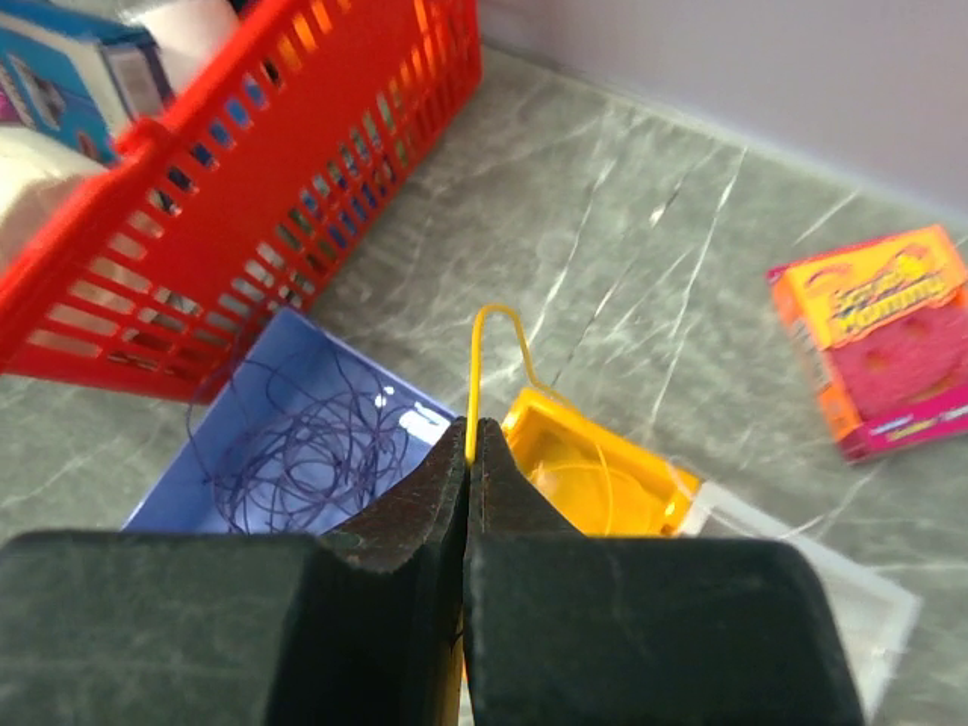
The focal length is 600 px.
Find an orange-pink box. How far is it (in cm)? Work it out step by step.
Position in the image: (885, 341)
Edges: (859, 244), (913, 443)
Span in the image = sqrt((913 - 859)**2 + (443 - 244)**2) = 206 px
Real span ~ 13.8 cm
Distance = focal length * real span / span in the image = 600 * 13.8 / 206 = 40.2 cm
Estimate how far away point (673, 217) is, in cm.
48.4
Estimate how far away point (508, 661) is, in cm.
3.0
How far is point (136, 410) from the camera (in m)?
0.518
